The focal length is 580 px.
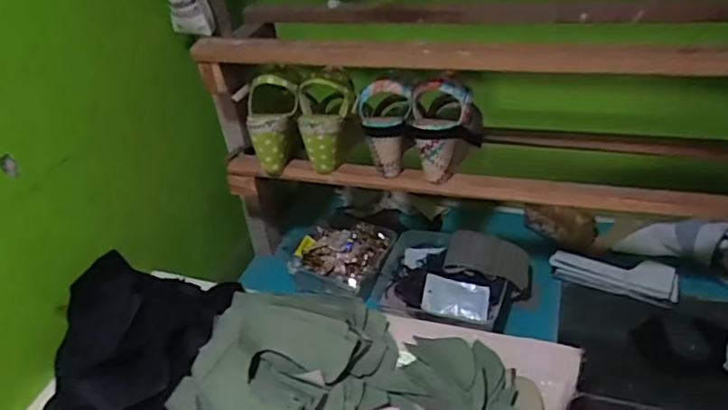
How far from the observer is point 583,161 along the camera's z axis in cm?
93.4

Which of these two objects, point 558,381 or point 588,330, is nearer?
point 558,381

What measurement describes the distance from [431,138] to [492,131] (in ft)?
0.691

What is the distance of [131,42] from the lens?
866mm

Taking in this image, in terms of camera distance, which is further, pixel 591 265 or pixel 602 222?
pixel 602 222

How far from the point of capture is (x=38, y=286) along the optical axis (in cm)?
71.4

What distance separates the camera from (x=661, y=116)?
102.4 centimetres

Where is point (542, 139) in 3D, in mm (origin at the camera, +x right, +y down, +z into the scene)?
(285, -105, 930)

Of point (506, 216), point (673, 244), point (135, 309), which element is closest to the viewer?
point (135, 309)

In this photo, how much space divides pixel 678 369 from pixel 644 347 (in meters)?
0.052

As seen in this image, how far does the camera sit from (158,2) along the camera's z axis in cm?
84.8

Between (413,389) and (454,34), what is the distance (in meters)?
0.536

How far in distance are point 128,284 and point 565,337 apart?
2.810 ft

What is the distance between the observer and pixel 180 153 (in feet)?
3.217

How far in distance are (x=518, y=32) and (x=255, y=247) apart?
0.623 metres

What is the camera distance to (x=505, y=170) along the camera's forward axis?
3.139ft

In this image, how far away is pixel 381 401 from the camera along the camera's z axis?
2.185 feet

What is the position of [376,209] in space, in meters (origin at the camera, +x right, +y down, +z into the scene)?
(0.026, 0.011, 1.231)

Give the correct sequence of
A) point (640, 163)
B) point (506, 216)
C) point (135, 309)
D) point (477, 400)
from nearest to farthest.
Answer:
point (477, 400) < point (135, 309) < point (640, 163) < point (506, 216)

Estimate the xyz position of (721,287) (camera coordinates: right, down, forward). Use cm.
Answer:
(58.3, 13.5, 95.0)

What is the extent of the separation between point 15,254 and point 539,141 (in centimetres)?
74.9

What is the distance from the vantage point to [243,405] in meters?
0.627
